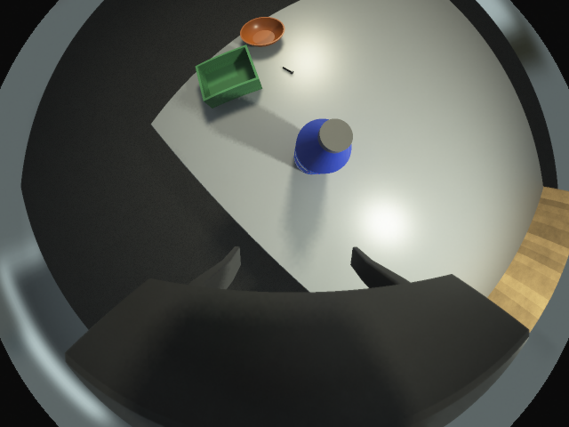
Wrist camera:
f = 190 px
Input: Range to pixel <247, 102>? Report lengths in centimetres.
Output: I'd say 33.3 centimetres.
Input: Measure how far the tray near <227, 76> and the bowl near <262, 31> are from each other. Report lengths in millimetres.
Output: Somewhere around 143 millimetres.
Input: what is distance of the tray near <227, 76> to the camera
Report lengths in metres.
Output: That's 0.319 metres.
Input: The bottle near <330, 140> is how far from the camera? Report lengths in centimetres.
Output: The depth is 15.4 centimetres.
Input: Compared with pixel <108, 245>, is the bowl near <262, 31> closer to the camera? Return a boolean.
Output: true
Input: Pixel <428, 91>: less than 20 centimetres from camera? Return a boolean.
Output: false
